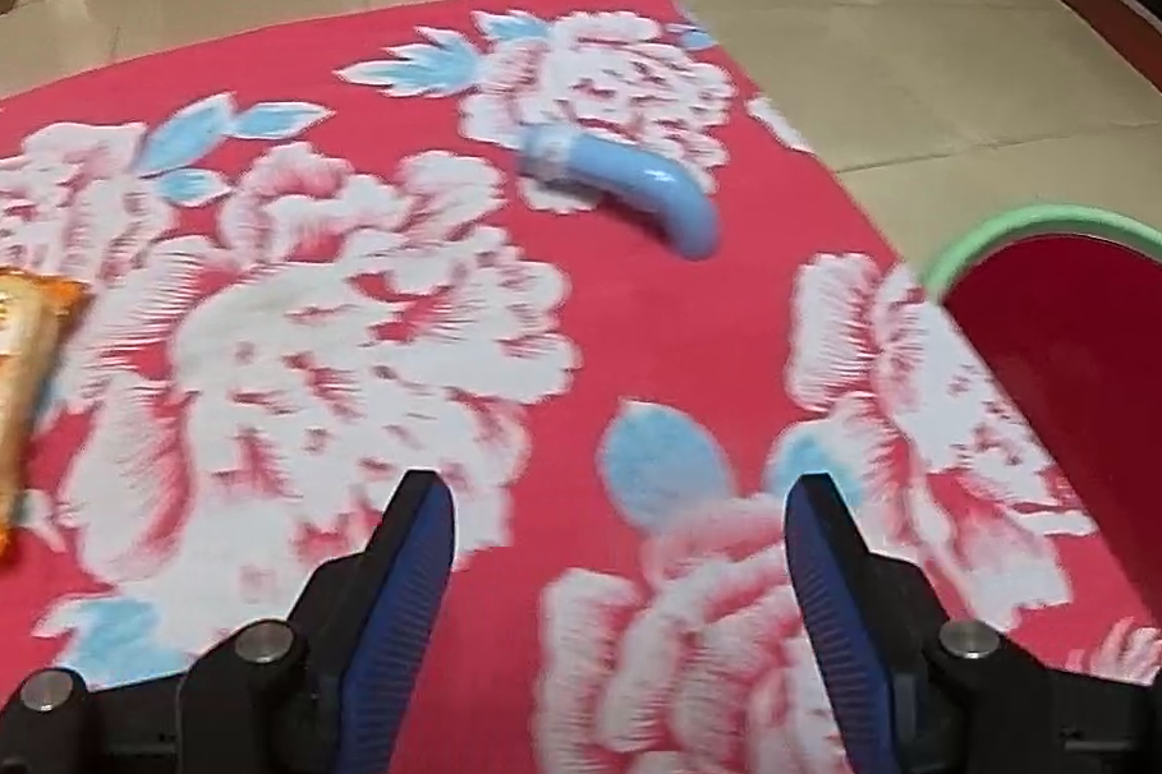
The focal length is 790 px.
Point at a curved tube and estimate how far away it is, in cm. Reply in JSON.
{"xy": [563, 155], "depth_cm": 25.3}
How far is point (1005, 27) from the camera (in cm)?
173.0
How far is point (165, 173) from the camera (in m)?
0.246
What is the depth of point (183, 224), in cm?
23.2
